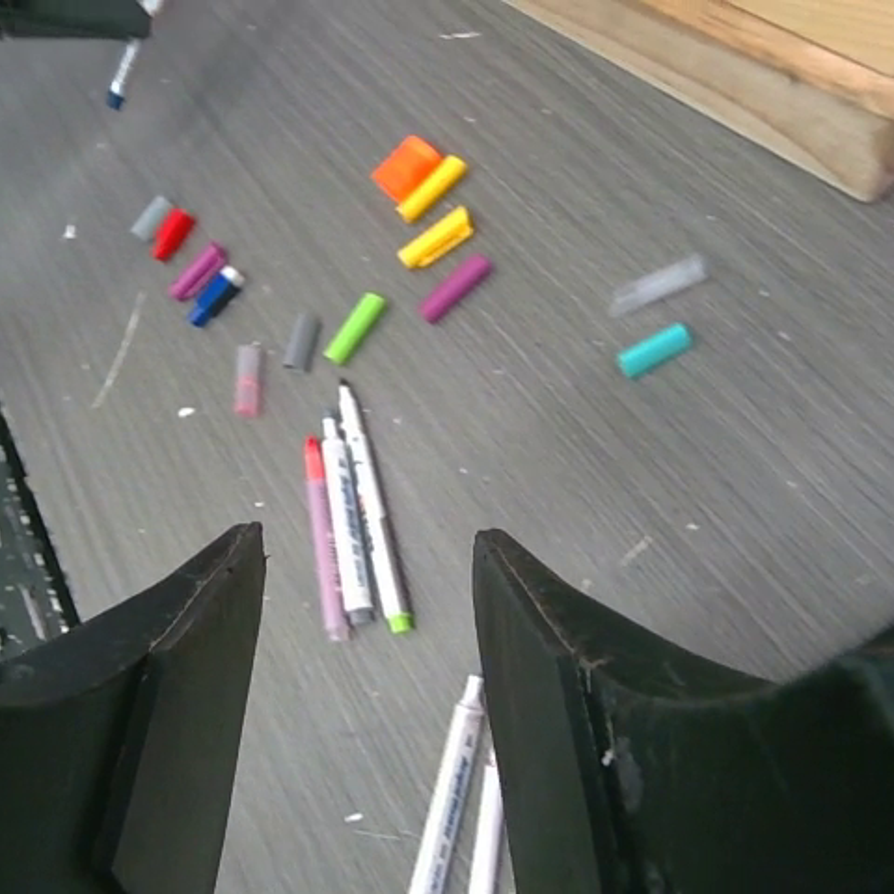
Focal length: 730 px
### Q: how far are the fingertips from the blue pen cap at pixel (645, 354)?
21.8 cm

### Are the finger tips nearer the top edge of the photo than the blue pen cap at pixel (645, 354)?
no

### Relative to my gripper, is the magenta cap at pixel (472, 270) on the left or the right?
right

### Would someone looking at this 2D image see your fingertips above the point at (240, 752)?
yes

